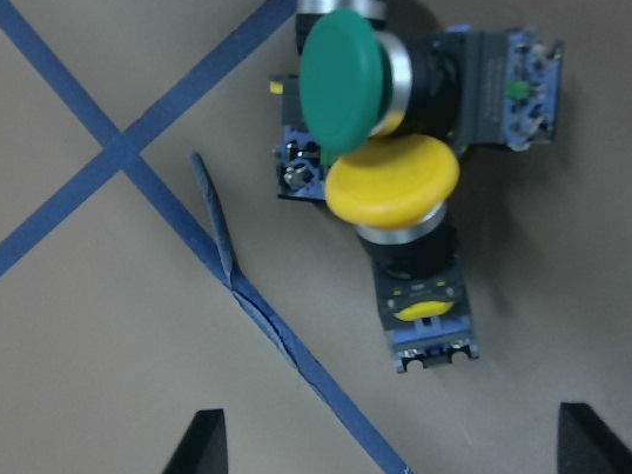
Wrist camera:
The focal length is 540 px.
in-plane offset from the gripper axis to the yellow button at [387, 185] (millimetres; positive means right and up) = (-1, 69)
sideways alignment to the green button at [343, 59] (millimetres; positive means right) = -13
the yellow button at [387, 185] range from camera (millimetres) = 148
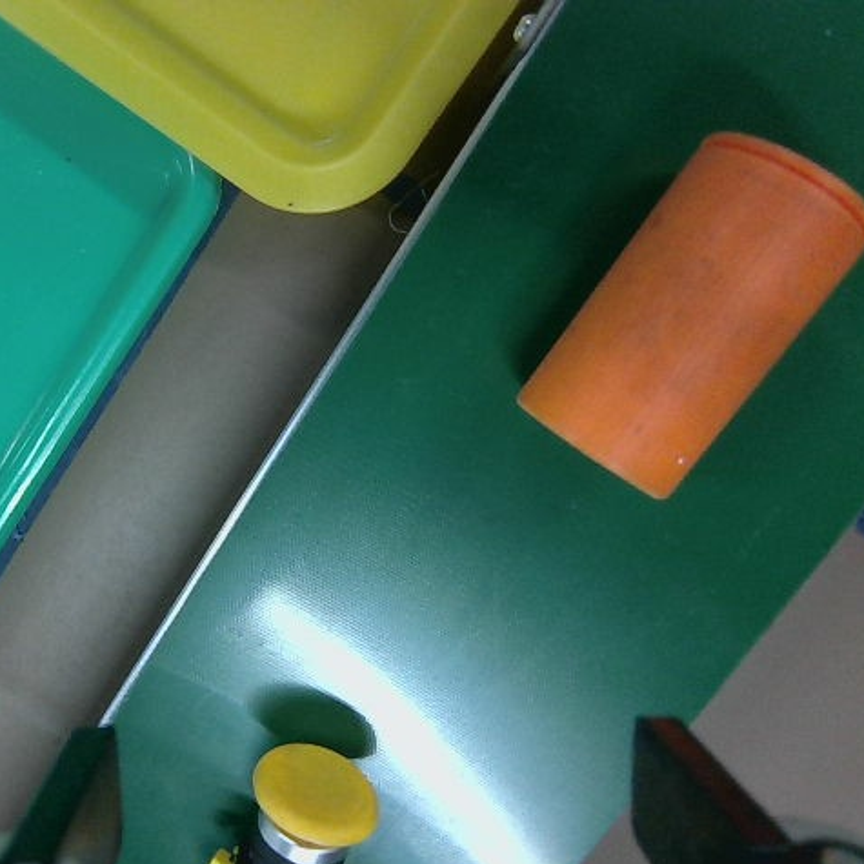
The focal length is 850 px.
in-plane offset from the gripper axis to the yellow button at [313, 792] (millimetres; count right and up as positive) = (-10, -57)
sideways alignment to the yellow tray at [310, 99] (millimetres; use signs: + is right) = -11
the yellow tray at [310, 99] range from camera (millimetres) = 289
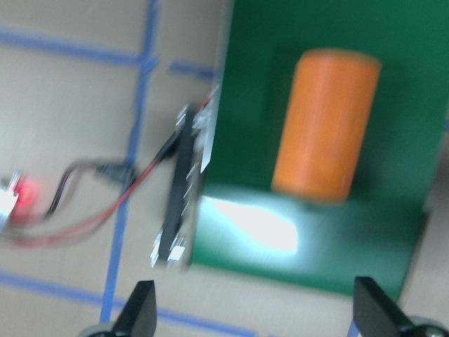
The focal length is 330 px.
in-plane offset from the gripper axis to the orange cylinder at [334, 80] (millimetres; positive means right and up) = (49, 105)
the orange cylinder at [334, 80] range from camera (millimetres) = 187
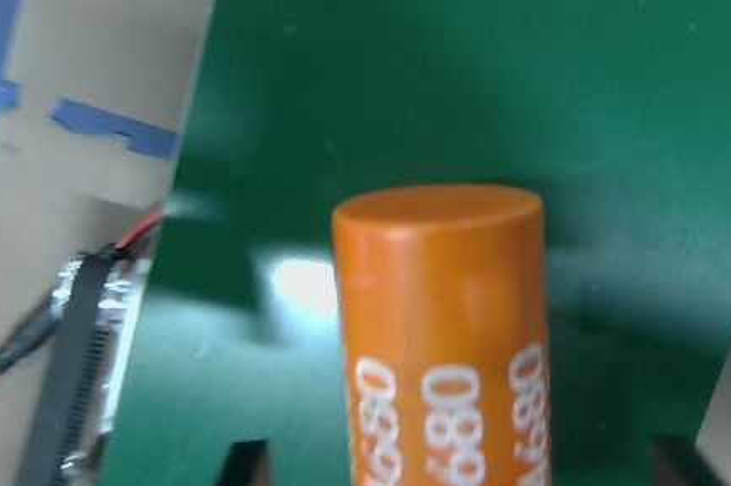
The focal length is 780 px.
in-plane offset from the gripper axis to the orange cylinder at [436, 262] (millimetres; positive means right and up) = (-4, 43)
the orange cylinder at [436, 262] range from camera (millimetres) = 158
